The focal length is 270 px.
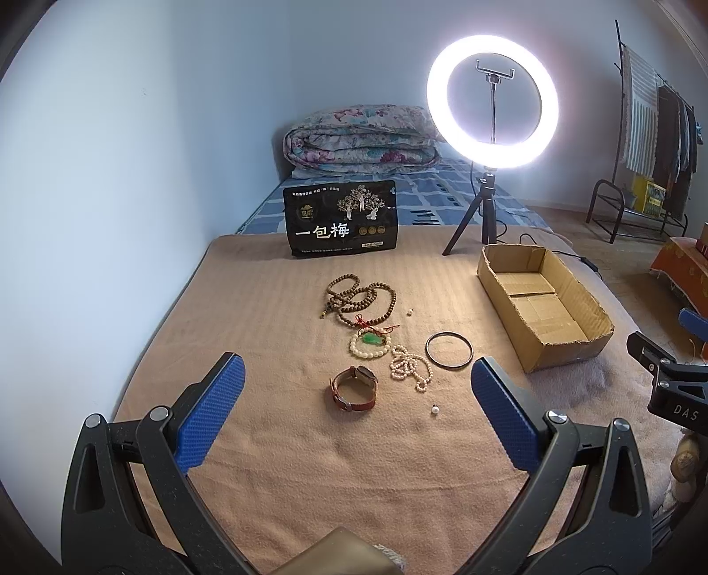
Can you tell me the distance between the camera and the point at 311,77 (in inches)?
50.02

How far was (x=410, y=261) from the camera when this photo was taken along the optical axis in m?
0.555

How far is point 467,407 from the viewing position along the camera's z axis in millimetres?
286

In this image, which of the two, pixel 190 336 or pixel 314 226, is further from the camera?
pixel 314 226

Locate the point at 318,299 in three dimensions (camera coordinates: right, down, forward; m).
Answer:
(-0.063, 0.035, 0.471)

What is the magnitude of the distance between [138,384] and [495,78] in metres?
0.782

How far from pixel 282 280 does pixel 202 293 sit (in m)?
0.174

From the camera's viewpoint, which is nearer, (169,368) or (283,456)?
(283,456)

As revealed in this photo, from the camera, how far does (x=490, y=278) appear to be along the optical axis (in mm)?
419

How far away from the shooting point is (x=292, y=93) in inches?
50.62

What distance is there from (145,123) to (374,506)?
69.7 cm

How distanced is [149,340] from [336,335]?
0.359m

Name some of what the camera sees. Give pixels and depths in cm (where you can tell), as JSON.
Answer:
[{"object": "white bead string", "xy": [409, 366]}, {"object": "cardboard box", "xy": [570, 349], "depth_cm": 26.9}, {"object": "ring light", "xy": [492, 101]}, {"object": "green stone", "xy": [370, 338], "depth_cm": 39.4}, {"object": "red watch", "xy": [354, 389], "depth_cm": 32.5}, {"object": "dark ring bangle", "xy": [449, 349]}]

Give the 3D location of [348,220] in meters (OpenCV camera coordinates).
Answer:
(-0.014, -0.121, 0.558)

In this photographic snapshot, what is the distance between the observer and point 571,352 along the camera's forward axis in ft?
0.894

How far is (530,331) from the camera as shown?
0.962ft

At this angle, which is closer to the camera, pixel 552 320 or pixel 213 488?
pixel 213 488

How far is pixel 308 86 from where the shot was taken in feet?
4.271
